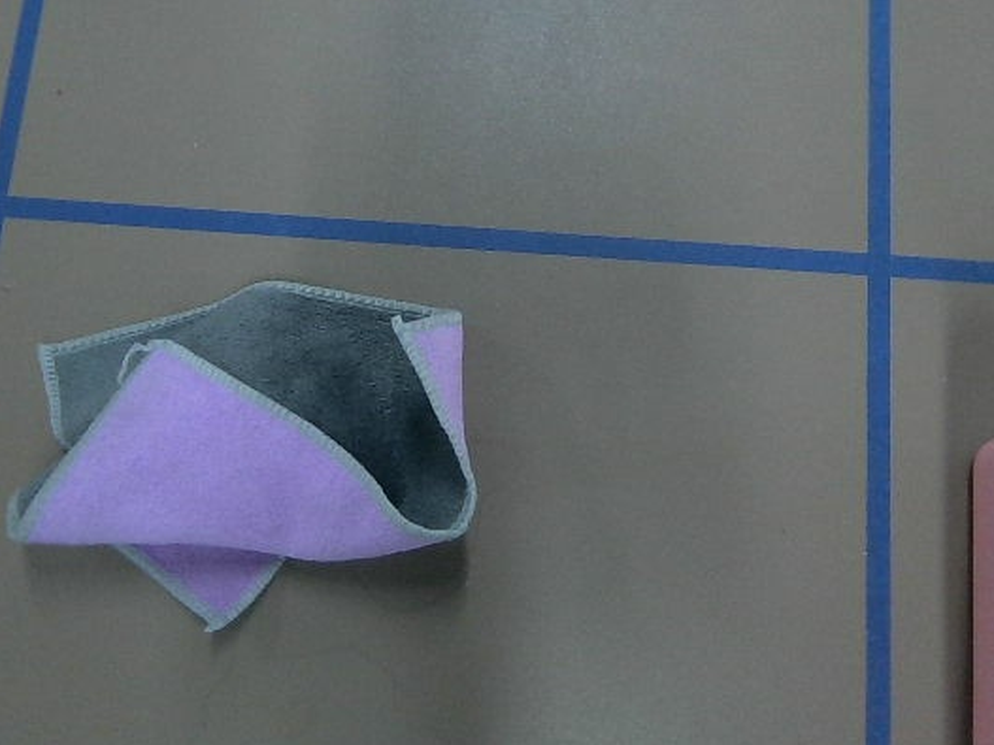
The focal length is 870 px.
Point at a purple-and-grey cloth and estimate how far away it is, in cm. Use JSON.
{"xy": [251, 430], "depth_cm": 33.7}
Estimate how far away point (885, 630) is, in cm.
36.1
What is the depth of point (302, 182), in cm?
40.1
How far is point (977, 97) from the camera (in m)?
0.40
